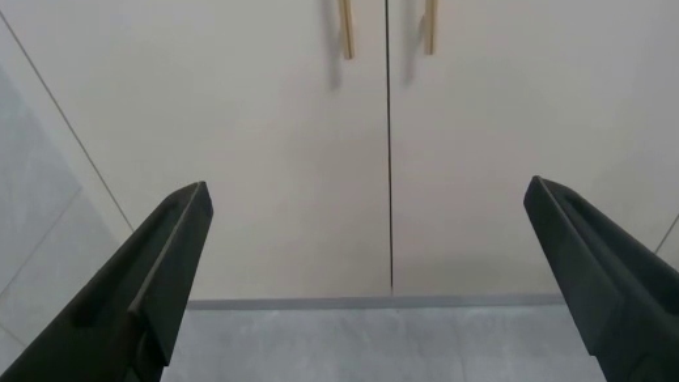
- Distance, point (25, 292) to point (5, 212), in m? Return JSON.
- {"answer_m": 0.097}
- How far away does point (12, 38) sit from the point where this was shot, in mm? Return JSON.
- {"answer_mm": 449}
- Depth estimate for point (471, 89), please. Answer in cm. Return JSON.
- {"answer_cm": 47.0}
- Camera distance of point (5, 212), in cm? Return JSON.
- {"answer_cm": 47.1}
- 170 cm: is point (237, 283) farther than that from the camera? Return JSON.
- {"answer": false}
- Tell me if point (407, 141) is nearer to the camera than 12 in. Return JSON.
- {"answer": false}
